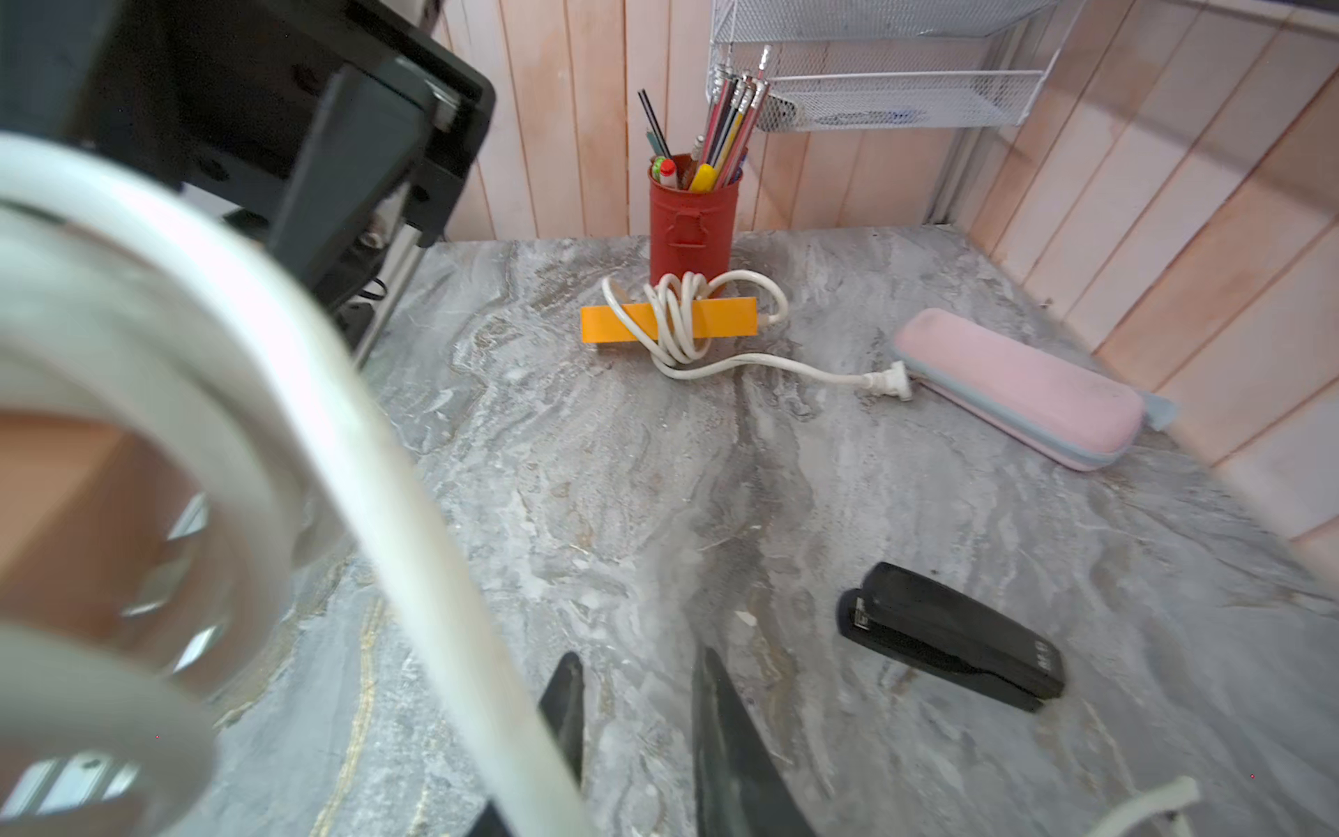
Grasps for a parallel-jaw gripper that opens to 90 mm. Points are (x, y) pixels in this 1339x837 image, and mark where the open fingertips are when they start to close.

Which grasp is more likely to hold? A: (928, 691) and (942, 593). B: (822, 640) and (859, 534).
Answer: A

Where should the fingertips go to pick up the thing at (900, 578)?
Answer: [[922, 700], [923, 570]]

